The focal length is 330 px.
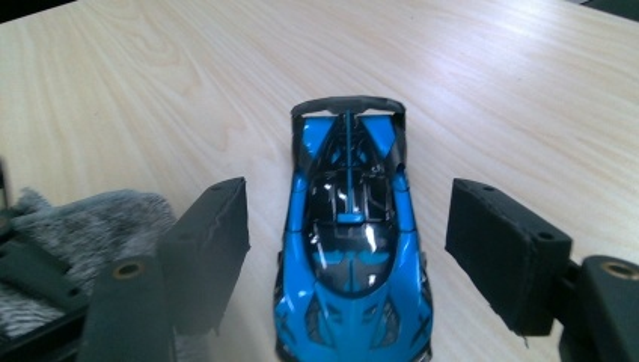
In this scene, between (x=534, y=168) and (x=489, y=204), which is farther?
(x=534, y=168)

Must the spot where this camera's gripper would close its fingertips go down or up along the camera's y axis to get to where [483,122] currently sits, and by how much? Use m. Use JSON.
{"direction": "up", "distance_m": 0.046}

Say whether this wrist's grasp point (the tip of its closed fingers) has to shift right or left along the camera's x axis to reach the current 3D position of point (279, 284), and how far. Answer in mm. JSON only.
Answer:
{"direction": "left", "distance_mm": 26}

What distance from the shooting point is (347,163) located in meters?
0.171

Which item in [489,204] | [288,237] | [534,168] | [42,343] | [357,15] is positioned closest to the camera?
[42,343]

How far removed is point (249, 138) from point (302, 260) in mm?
117

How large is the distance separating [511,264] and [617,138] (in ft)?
0.668

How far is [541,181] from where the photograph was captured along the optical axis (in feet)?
0.628

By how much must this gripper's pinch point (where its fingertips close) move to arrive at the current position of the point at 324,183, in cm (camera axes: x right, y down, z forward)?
(-0.6, -0.5, 5.4)

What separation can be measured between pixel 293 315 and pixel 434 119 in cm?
16.6

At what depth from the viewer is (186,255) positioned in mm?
67

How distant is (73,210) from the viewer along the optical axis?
0.456 ft

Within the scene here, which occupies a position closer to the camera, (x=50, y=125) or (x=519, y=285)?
(x=519, y=285)

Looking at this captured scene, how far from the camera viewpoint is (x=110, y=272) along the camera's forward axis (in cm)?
6.4

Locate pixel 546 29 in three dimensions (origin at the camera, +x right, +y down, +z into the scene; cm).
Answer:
(20.4, -13.6, 29.2)

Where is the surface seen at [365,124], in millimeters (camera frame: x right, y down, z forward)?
(27, -32, 190)

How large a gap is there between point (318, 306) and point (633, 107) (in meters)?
0.254

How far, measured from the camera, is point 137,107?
0.873 ft

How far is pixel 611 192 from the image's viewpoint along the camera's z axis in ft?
0.602

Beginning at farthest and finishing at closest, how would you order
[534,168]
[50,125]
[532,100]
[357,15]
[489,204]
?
[357,15] > [50,125] > [532,100] > [534,168] > [489,204]

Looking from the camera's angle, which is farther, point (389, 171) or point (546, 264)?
point (389, 171)

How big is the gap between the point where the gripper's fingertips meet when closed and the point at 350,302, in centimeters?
4.9

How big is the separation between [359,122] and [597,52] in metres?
0.228

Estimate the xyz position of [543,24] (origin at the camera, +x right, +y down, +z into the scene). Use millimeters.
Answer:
(205, -142, 297)

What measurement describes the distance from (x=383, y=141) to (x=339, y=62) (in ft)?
0.427

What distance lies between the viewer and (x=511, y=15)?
31.1 cm

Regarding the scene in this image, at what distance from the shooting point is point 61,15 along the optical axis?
0.390m
